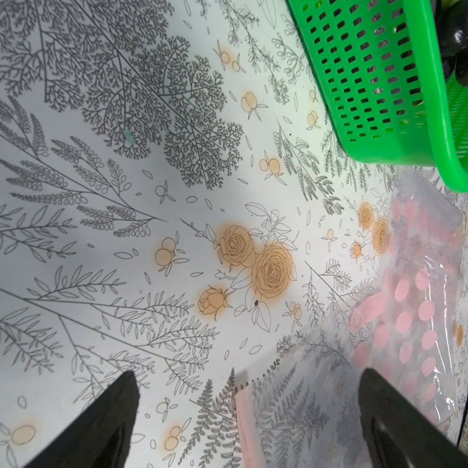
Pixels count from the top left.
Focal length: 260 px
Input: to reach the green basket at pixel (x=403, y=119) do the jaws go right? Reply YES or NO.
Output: YES.
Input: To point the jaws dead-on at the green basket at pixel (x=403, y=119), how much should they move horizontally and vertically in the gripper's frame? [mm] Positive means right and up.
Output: 112, 71
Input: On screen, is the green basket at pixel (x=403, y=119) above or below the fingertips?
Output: Above.
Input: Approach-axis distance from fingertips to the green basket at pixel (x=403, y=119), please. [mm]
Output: 137
